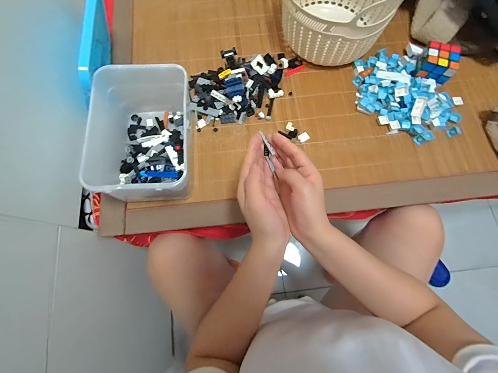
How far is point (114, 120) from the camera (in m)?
0.37
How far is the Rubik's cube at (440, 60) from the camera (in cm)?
50.5
